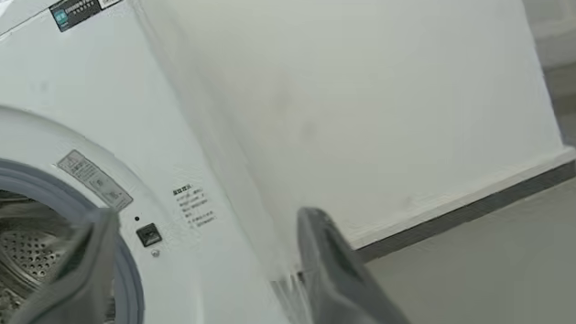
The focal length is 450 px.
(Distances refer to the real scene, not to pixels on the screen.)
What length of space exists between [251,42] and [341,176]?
0.366 meters

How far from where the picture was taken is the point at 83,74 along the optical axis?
41.1 cm

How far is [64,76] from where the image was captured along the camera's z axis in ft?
1.342

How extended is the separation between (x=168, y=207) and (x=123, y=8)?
0.641 feet

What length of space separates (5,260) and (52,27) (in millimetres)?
622

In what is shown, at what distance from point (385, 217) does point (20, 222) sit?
2.675 feet

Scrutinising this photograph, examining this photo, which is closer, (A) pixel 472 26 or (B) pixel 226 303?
(B) pixel 226 303

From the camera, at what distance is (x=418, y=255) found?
1.114 meters

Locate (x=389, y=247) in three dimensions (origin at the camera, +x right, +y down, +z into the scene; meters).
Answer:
(0.238, 0.208, 1.145)

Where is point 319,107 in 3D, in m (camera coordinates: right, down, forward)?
(0.063, -0.121, 1.052)

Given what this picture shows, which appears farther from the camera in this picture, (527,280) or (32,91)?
(527,280)

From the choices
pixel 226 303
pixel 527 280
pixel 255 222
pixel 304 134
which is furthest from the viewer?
pixel 304 134

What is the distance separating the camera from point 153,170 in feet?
1.447

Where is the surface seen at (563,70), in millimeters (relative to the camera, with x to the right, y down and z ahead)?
(781, -261, 1480)

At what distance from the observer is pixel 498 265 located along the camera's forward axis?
0.988m

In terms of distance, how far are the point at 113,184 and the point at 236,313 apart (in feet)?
0.652

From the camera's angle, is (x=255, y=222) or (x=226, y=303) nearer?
(x=226, y=303)

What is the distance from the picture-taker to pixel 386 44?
1042 millimetres

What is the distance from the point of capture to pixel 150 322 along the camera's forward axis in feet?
1.662

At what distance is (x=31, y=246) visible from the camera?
0.824 metres

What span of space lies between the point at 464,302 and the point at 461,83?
0.471 m

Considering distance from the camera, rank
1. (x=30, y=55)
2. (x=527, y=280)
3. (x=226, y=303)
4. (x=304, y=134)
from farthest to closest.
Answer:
(x=304, y=134)
(x=527, y=280)
(x=226, y=303)
(x=30, y=55)

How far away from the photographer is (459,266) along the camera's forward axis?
3.367 ft
